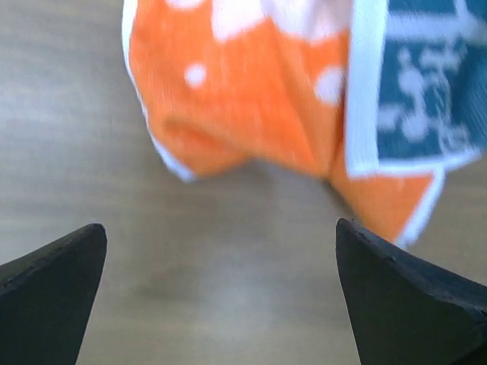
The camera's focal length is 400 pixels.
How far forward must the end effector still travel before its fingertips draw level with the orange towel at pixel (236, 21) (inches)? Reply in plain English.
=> For the fingertips to be even with the orange towel at pixel (236, 21), the arm must advance 3 in.
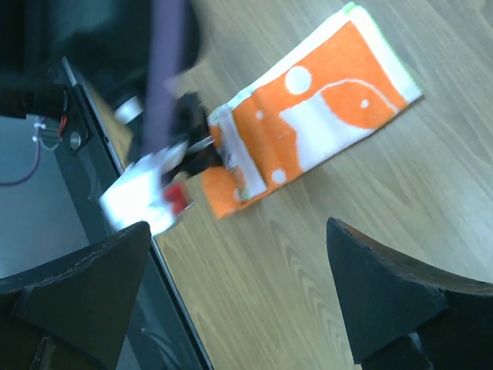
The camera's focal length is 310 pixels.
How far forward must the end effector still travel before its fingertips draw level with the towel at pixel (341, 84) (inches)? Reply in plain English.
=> For the fingertips to be even with the towel at pixel (341, 84), the arm must advance 8 in.
